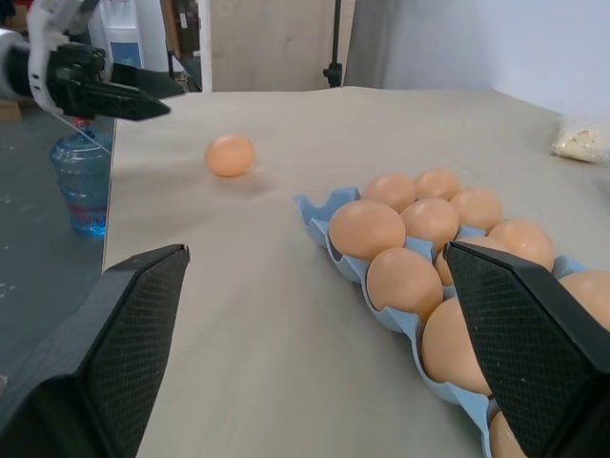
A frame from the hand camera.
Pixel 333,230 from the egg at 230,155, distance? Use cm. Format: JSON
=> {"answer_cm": 17}
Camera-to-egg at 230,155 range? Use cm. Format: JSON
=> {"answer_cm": 37}
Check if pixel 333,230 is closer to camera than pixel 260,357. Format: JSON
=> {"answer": false}
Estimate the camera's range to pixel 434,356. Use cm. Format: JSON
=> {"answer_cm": 17}
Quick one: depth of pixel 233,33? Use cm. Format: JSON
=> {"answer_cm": 100}
